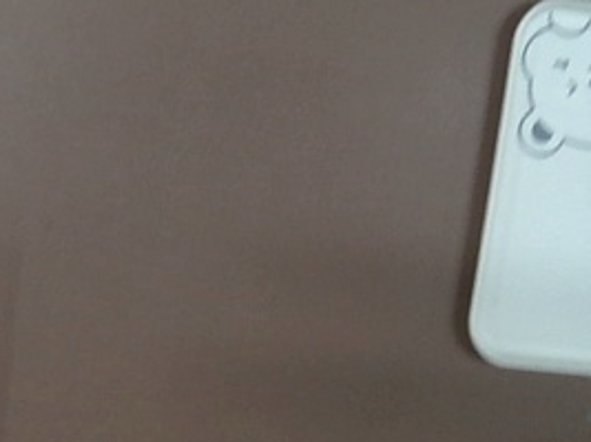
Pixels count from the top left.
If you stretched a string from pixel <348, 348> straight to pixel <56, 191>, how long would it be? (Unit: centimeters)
Close to 23.9cm.
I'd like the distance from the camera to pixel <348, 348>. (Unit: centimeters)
Close to 63.5cm.
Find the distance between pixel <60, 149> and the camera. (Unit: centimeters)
About 58.0cm.
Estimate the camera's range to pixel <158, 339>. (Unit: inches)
Approximately 23.9in.
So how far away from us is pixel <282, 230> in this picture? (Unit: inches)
Roughly 24.3in.
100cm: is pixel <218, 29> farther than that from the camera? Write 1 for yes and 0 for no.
0
